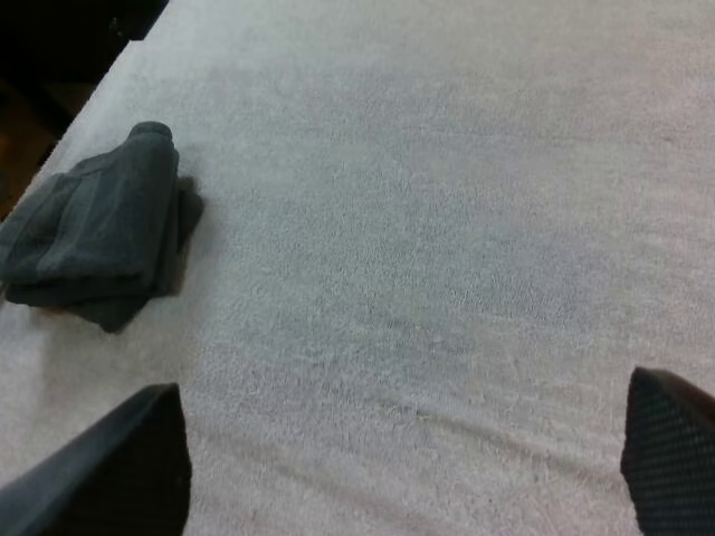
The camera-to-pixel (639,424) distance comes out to 10.9 centimeters.
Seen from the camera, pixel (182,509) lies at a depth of 10.5 centimeters.
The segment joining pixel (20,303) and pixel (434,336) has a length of 37.5 centimeters.
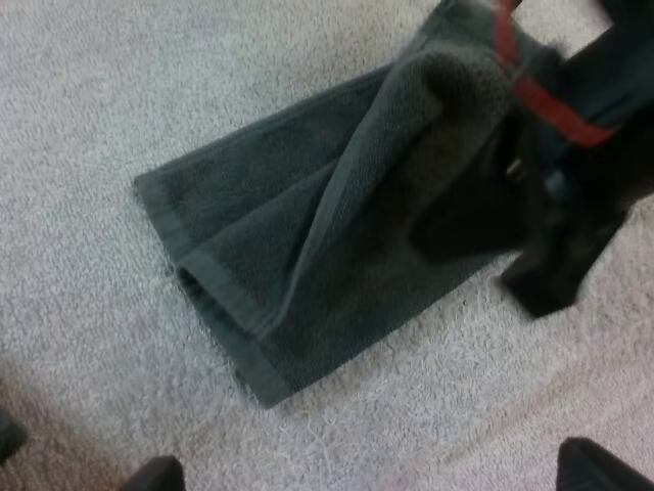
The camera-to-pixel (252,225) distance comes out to 32.0 centimeters.
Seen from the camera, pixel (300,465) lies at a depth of 29.7 centimeters.
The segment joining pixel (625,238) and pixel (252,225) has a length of 23.2 centimeters.
